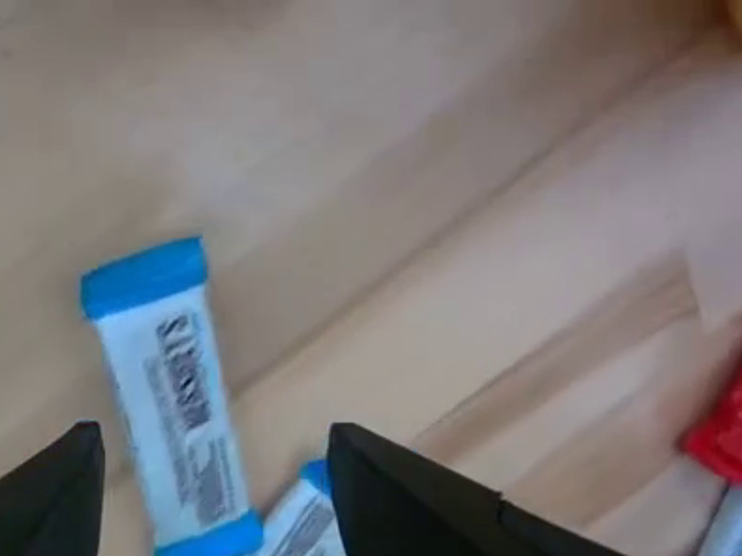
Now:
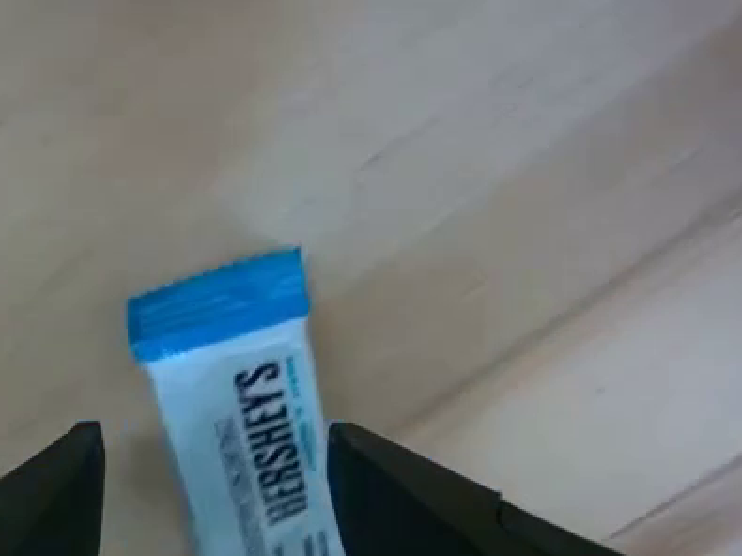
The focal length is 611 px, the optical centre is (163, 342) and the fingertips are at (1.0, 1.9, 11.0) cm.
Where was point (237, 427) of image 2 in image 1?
[159, 363]
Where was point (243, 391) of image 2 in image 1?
[163, 338]
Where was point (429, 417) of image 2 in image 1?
[308, 345]
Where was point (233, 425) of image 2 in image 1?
[157, 362]
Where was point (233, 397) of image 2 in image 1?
[156, 342]
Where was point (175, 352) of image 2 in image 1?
[114, 312]
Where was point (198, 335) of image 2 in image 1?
[129, 300]
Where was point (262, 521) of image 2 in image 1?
[179, 430]
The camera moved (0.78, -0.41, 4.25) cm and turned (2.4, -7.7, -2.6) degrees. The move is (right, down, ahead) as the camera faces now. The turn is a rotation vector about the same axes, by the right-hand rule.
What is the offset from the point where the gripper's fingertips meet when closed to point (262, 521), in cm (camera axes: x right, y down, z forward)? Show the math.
Match in image 1: (179, 430)
Lens distortion: small
Without the rotation = (179, 430) rotated by (-2.4, 7.7, 2.6) degrees = (258, 460)
Parallax in y = 460 - 521 = -61 px
Pixels from centre = 460 - 342 = 118 px
Depth = (focal length * move down - pixels from centre * move ahead) / parallax = (611 * (-0.41) - 118 * 4.25) / (-61) = (-250.51 - 501.5) / (-61) = -752.01 / (-61) = 12.3 cm
Right of the camera = (x - centre x) * depth / focal length = (262 - 163) * 12.3 / 611 = 2.0 cm
Down from the camera = (y - centre y) * depth / focal length = (521 - 342) * 12.3 / 611 = 3.6 cm
From the fingertips = (right, down, depth) - fingertips = (2.0, 3.6, 12.3) - (1.0, 1.9, 11.0) = (1.0, 1.7, 1.3) cm
Would the fingertips close on that exact spot? no
